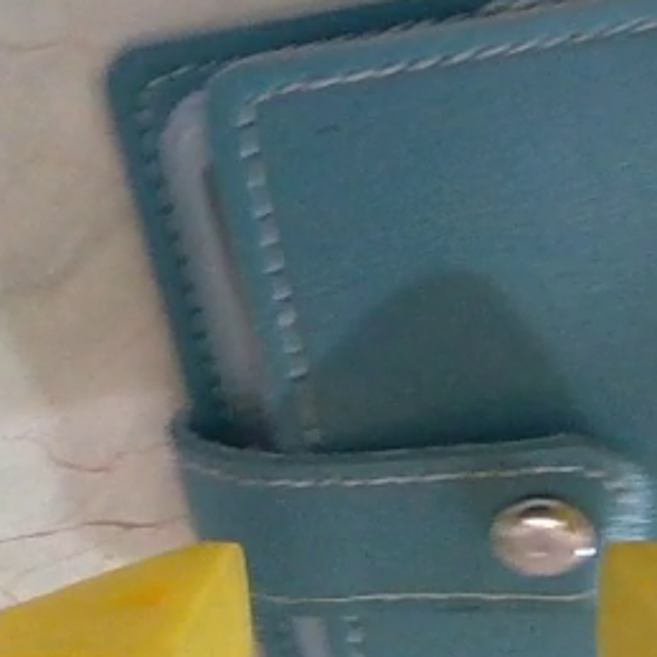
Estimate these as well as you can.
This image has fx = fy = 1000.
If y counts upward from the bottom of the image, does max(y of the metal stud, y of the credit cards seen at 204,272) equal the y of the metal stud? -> no
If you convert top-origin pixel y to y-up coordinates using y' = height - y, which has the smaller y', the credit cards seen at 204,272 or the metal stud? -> the metal stud
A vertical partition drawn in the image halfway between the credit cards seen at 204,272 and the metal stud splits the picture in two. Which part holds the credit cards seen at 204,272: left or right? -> left
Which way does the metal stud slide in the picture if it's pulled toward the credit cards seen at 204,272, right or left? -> left
